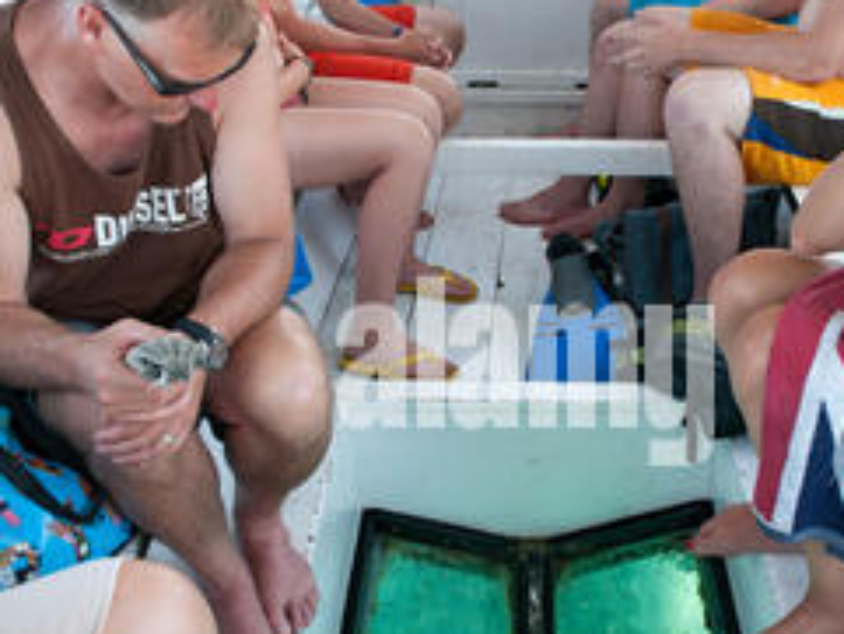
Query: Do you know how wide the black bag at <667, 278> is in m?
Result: 0.32
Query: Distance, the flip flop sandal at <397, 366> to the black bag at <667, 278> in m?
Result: 0.54
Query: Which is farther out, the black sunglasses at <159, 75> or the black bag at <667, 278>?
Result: black bag
